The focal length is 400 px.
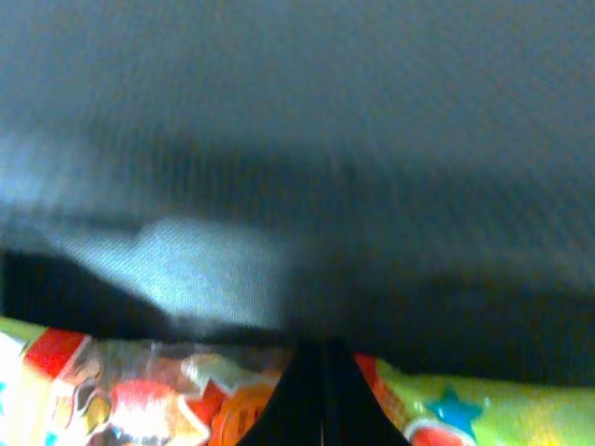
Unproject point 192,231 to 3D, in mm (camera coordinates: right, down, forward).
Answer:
(-28, 2, 110)

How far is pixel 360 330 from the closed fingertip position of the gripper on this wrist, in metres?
0.018

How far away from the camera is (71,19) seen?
0.106m

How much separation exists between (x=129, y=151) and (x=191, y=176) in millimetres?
18

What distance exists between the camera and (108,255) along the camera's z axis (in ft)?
0.369

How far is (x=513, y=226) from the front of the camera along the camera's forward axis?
0.101m

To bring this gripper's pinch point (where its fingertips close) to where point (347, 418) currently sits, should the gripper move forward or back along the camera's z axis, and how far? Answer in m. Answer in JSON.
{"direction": "back", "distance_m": 0.036}

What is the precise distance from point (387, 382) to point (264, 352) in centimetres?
3.2

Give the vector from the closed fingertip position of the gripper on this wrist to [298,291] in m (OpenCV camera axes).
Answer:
(-0.004, -0.016, 0.013)

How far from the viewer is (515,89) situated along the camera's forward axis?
3.86 inches

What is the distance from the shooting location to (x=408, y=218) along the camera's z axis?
0.340 ft

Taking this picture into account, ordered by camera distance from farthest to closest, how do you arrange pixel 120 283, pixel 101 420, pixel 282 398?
pixel 120 283, pixel 101 420, pixel 282 398

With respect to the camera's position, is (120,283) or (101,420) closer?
(101,420)

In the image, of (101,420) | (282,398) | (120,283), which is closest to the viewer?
(282,398)

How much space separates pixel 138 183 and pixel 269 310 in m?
0.049

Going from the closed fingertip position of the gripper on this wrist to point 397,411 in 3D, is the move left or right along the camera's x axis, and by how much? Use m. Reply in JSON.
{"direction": "right", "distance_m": 0.018}

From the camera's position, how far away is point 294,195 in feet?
0.348

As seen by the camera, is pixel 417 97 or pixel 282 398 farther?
pixel 417 97

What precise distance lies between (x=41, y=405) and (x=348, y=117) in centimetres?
9.8

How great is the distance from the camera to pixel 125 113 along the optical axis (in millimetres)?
108

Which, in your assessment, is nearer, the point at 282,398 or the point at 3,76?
the point at 282,398

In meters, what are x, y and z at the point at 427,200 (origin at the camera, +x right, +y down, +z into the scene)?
(0.034, -0.006, 0.103)

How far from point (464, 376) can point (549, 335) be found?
25mm

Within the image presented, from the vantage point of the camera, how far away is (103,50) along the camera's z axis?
107mm

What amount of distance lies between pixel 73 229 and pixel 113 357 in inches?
1.48

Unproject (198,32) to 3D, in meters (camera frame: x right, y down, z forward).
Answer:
(-0.025, -0.049, 0.104)

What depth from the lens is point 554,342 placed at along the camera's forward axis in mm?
102
